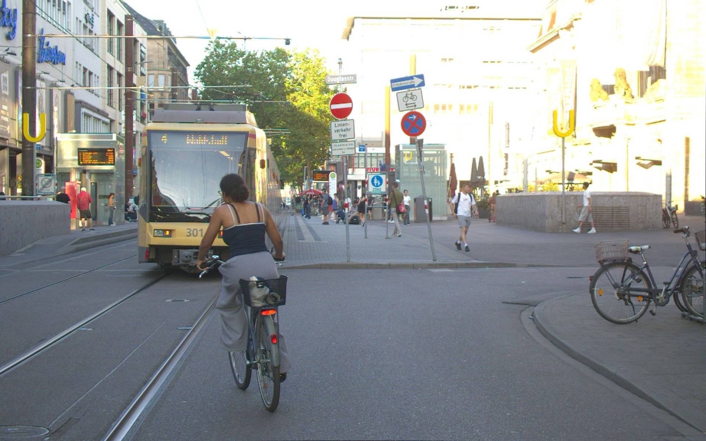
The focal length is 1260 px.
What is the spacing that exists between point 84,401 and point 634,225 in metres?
38.9

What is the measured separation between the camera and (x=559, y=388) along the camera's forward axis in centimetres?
1042

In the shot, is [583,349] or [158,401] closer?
[158,401]

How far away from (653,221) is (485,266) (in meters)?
20.3

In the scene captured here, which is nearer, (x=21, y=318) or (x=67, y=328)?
(x=67, y=328)

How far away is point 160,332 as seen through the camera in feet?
48.0

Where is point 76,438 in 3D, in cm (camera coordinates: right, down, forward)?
(-177, 143, 815)

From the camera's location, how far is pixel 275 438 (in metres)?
8.11

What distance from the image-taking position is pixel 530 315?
681 inches

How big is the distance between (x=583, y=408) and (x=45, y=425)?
3.93m

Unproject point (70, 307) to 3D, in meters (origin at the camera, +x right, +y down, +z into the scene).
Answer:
(-3.96, 1.29, 17.83)

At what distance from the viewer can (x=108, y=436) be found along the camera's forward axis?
27.0 ft

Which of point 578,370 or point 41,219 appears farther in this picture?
point 41,219

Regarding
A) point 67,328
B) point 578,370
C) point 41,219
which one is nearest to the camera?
point 578,370

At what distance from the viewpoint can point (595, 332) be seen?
14436 millimetres

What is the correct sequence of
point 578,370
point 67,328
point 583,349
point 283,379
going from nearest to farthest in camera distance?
1. point 283,379
2. point 578,370
3. point 583,349
4. point 67,328

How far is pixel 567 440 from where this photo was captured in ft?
27.0

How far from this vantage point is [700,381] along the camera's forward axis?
10.6 metres

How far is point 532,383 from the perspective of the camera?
424 inches

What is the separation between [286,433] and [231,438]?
0.40m

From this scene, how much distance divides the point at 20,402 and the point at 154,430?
1.62 m

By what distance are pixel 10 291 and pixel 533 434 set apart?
47.1 ft

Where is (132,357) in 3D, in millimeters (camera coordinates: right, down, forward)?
(-2113, 1364, 12234)
